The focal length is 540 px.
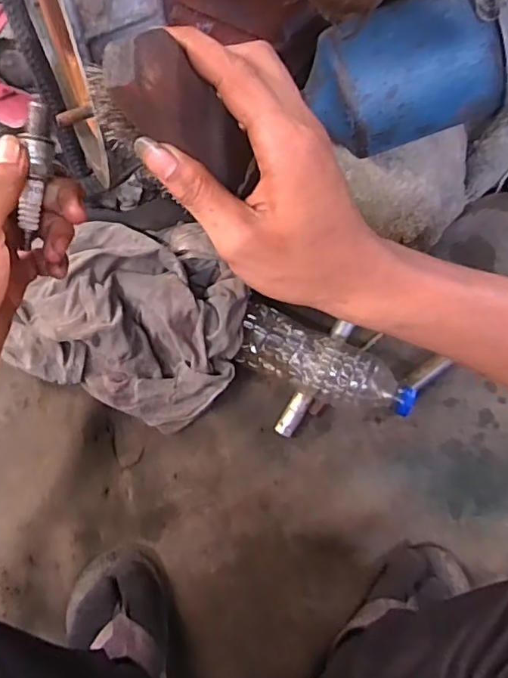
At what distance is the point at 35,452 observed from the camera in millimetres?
595

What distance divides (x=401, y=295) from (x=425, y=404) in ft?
1.356

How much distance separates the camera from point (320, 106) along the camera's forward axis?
427 mm

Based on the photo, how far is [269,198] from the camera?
248mm

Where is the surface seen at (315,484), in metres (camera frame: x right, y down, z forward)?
(0.067, 0.164, 0.635)

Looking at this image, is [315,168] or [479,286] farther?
[479,286]

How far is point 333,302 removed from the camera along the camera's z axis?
272mm

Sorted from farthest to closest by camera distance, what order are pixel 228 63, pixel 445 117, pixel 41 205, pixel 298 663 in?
pixel 298 663 → pixel 445 117 → pixel 41 205 → pixel 228 63

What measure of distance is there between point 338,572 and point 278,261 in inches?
18.34

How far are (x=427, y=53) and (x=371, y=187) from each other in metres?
0.143

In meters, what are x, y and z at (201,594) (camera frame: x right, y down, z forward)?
(-0.061, 0.281, 0.616)

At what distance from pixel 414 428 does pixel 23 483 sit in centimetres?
44.7

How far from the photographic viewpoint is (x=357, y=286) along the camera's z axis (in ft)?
0.873

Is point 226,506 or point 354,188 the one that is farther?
point 226,506

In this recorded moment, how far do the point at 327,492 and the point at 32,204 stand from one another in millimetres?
482

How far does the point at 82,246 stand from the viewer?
0.626 meters

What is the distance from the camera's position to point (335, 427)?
64.5 centimetres

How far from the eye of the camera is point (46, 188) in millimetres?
271

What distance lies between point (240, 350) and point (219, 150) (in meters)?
0.380

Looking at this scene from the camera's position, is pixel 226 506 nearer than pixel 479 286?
No

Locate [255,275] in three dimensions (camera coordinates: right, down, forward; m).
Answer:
(0.000, -0.031, 0.261)

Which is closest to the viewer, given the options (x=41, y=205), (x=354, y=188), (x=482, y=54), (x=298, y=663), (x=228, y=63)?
(x=228, y=63)

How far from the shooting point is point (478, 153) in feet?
2.067
